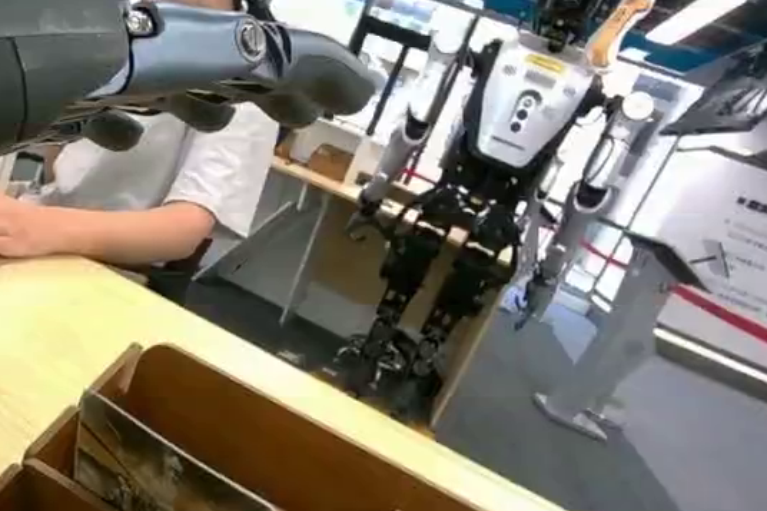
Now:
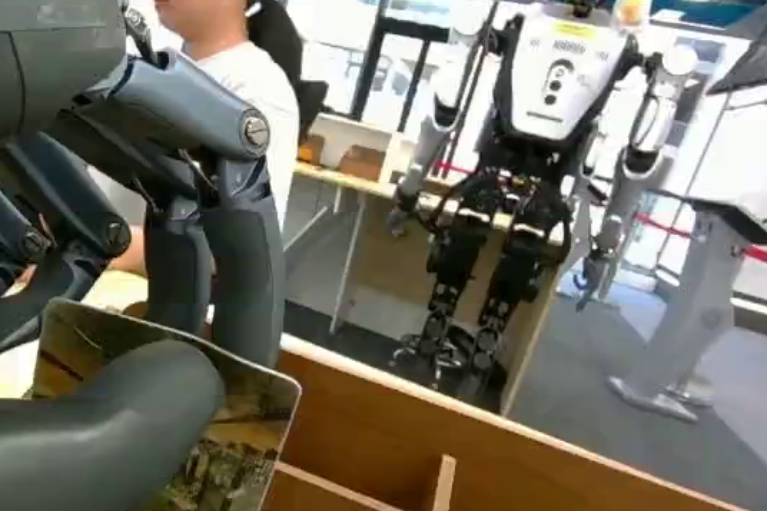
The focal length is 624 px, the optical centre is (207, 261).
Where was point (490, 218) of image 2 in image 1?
[445, 232]
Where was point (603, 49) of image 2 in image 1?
[570, 85]
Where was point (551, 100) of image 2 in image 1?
[516, 128]
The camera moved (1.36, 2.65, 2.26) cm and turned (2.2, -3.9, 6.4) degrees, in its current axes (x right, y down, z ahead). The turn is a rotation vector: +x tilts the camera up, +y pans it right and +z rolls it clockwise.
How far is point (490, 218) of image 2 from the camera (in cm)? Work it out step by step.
Match in image 1: (445, 232)
Lens distortion: small
With the camera's turn undone = (445, 232) rotated by (-2.2, 3.9, -6.4) degrees = (491, 226)
Parallax in y = 226 - 218 = 8 px, too small to triangulate
Depth by eye ~ 196.0 cm
